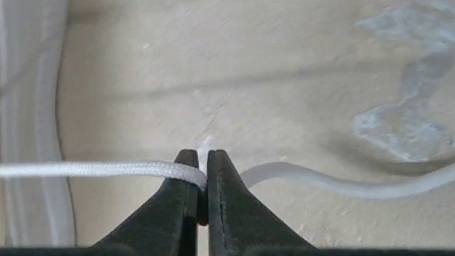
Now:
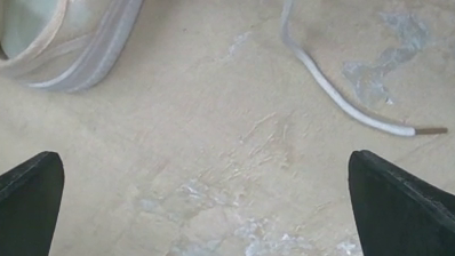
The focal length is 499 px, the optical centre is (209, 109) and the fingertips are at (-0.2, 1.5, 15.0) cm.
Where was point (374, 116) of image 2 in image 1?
[440, 166]
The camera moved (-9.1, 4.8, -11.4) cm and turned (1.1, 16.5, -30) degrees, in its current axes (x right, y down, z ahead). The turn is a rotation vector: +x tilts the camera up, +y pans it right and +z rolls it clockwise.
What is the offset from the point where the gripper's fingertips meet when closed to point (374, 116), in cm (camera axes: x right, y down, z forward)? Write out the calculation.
Same point in image 1: (440, 166)
Lens distortion: small
With the camera's turn undone = (440, 166) rotated by (-1.1, -16.5, 30) degrees = (233, 236)
Shift in x = 233 - 374 = -141 px
Pixels from centre = 233 - 209 = 24 px
Depth = (focal length × move right - pixels from centre × move ahead) / shift = (499 × (-9.1) - 24 × (-11.4)) / (-141) = (-4540.9 - (-273.6)) / (-141) = -4267.3 / (-141) = 30.3 cm
Right of the camera = (x - centre x) × depth / focal length = (374 - 209) × 30.3 / 499 = 10.0 cm
Down from the camera = (y - centre y) × depth / focal length = (116 - 109) × 30.3 / 499 = 0.4 cm
Offset = (right, down, depth) - fingertips = (10.0, 0.4, 30.3) - (-0.2, 1.5, 15.0) = (10.2, -1.1, 15.3) cm
Between the fingers? no
